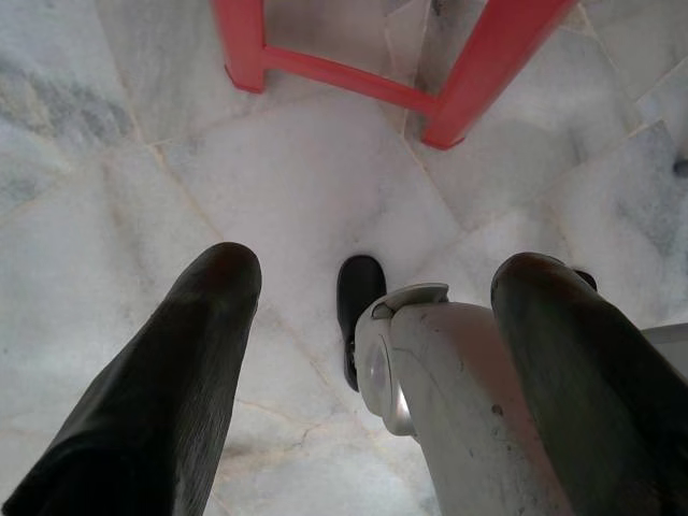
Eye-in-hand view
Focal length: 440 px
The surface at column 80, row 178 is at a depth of 59 centimeters.
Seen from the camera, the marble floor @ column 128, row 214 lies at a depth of 59 centimeters.
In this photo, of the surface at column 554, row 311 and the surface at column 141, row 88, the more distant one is the surface at column 141, row 88.
